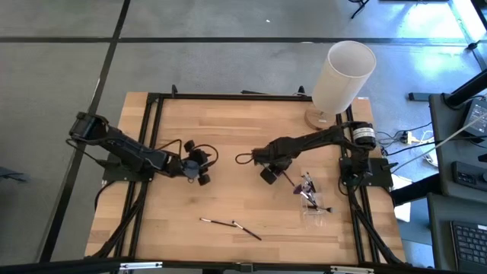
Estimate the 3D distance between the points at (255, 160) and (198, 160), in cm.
20.9
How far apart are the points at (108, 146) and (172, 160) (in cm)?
20.6
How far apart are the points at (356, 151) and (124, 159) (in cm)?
78.9
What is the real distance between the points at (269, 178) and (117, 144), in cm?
55.0
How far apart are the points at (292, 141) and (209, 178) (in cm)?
35.8
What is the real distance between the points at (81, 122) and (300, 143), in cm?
65.3
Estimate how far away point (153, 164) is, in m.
0.808
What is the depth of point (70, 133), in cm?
69.6
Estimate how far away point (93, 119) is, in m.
0.709
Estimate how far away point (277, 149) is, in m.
0.813
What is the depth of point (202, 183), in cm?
93.8
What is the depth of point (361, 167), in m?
0.893
